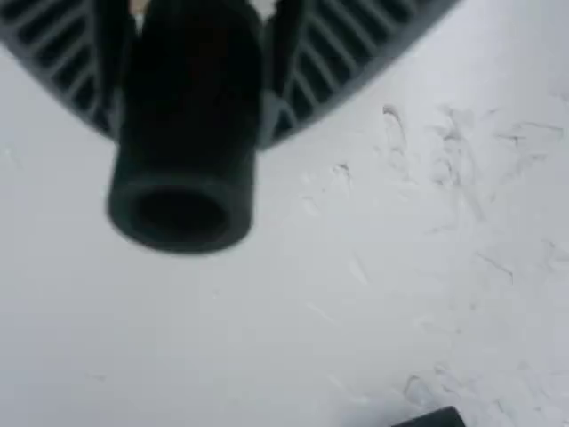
**the depth at the spot at 431,261?**
23.9 cm

**the depth at the spot at 424,230?**
24.0 cm

**the depth at the spot at 68,287?**
23.9 cm

**the depth at the spot at 144,350?**
23.8 cm

**the depth at the spot at 333,184?**
24.0 cm

